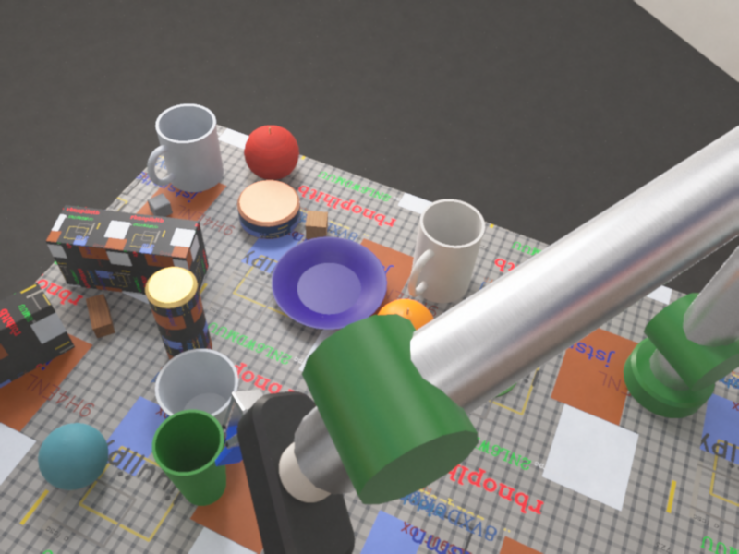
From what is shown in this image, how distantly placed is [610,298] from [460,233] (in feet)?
1.625

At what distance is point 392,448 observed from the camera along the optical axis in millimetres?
346

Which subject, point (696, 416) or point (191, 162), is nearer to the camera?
point (696, 416)

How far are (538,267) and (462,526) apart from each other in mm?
414

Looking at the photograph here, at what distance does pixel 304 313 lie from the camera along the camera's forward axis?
2.794ft

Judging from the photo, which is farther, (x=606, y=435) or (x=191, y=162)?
(x=191, y=162)

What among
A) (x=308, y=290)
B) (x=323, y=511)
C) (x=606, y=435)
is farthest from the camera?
(x=308, y=290)

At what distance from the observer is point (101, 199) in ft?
7.279

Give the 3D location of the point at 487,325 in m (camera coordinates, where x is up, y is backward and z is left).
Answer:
(-0.027, -0.380, -0.065)

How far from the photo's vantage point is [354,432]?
1.185 ft

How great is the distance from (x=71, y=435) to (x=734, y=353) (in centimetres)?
67.8

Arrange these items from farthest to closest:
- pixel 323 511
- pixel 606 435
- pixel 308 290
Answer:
pixel 308 290
pixel 606 435
pixel 323 511

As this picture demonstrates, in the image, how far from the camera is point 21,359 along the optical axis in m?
0.774

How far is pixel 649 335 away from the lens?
0.769 m

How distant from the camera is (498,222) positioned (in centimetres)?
224.6

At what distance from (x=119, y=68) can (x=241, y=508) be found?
233.3 centimetres

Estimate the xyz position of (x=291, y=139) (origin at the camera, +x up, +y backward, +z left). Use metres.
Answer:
(0.194, -0.968, 0.110)

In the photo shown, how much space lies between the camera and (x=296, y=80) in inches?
104.03

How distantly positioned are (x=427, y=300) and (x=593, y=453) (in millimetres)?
271

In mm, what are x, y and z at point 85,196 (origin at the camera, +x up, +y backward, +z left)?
(262, -2225, 921)

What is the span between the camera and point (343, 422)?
0.368m

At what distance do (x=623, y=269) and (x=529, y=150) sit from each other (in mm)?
2173

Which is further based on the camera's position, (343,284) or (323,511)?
(343,284)
